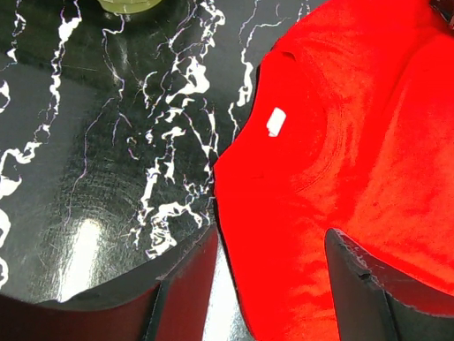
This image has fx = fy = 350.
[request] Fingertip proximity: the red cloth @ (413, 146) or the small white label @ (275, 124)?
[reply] small white label
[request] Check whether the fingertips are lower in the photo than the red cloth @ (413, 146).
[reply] yes
